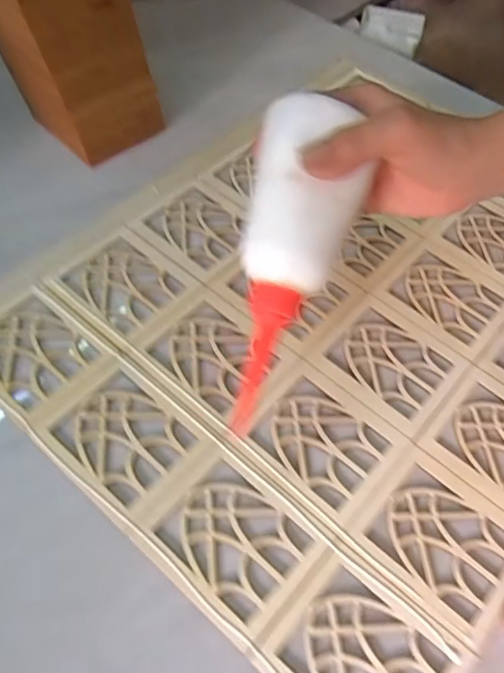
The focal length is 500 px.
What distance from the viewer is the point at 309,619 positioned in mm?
242

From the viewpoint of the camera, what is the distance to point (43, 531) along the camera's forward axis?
11.29 inches

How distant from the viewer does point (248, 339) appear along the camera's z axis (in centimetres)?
33.4

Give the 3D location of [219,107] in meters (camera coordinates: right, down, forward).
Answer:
(-0.024, -0.206, 0.484)

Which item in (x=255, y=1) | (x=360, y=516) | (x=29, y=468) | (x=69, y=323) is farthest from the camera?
(x=255, y=1)

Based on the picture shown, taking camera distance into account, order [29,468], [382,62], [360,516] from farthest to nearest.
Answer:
[382,62] > [29,468] > [360,516]

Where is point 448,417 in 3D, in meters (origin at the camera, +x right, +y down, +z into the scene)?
(0.122, 0.051, 0.291)

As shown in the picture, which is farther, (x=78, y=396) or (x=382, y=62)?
(x=382, y=62)

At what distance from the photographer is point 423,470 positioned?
0.28 metres

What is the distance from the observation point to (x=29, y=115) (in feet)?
1.55

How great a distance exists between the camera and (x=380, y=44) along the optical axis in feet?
1.83

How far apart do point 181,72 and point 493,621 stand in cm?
51.5

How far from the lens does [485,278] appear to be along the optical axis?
0.34 m

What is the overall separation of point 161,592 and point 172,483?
55 mm

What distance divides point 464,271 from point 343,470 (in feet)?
0.58

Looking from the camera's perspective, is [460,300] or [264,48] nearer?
[460,300]

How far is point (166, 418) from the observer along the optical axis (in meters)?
0.31

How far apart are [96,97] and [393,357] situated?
29.1 centimetres

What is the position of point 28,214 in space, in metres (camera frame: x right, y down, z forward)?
(-0.163, -0.091, 0.427)

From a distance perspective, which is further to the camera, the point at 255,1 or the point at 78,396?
the point at 255,1

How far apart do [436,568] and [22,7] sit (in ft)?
1.35

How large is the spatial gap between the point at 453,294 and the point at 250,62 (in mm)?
328

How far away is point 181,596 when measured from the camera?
0.26 metres
